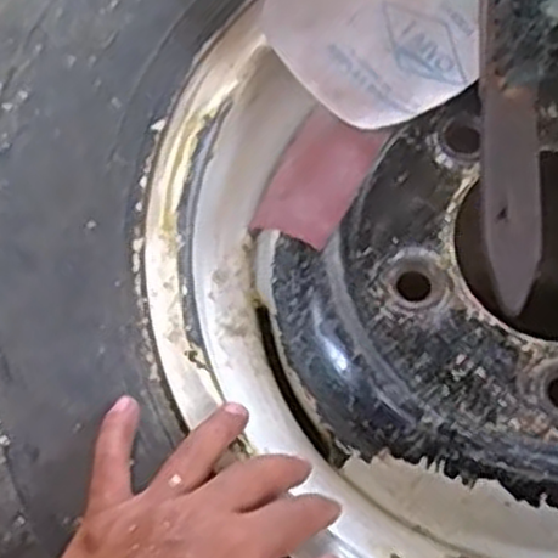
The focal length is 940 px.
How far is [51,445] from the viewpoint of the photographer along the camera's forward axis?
16.84 inches

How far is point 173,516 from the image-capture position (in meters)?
0.389

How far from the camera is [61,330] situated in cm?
45.5

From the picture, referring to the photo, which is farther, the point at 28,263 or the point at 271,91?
the point at 271,91

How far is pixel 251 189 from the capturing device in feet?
1.835

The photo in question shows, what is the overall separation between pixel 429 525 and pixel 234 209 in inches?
8.20

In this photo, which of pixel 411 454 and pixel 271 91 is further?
pixel 271 91

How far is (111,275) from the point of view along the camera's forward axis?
1.570 feet

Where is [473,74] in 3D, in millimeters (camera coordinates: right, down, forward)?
(111, -116, 535)

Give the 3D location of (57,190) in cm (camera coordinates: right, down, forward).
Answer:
(-11.4, -4.6, 48.4)

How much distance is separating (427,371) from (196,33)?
0.756 ft

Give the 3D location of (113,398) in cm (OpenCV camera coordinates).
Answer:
(-7.9, 5.7, 44.7)

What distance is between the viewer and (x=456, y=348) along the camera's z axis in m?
0.493

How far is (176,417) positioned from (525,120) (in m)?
0.250

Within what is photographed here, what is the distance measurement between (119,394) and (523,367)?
20.7 centimetres

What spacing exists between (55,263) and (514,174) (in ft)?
0.815

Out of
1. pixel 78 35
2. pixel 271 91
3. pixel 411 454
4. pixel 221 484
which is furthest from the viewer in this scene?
pixel 271 91

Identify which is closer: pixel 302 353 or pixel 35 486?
pixel 35 486

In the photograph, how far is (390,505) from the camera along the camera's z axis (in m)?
0.491

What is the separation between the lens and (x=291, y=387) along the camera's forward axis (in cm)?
50.9

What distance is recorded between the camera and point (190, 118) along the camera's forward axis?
1.735ft

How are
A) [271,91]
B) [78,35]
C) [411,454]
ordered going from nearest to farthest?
[411,454] < [78,35] < [271,91]

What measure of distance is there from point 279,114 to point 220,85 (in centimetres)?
4.8
